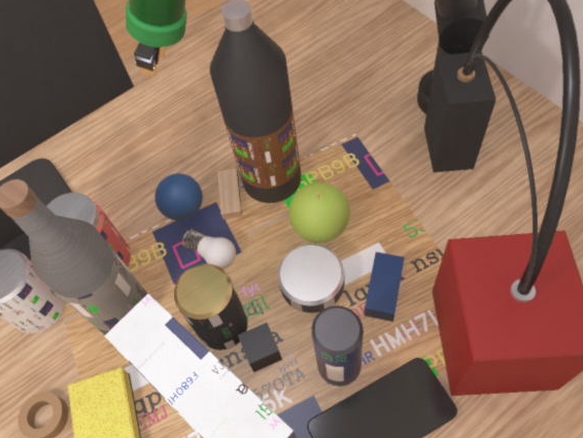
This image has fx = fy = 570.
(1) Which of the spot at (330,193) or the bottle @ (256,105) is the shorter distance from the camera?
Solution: bottle @ (256,105)
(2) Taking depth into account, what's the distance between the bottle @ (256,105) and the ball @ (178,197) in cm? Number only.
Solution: 19.9
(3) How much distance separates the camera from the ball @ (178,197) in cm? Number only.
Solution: 77.2
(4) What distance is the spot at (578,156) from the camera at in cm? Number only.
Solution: 81.9
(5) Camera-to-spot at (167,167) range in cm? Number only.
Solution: 87.4
